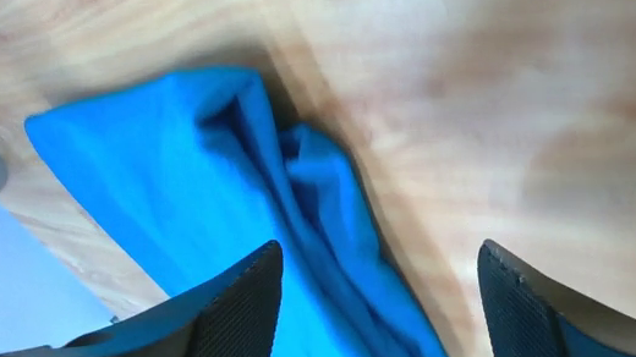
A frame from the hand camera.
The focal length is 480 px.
Question: Please report the left/right offset of the blue cloth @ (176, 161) from the gripper. Measure in inches. Round it. Just the number. Count right as positive.
Answer: -3

Question: How far is the blue cloth from where the picture was taken, in inches? Round it. Just the number.
Answer: 8

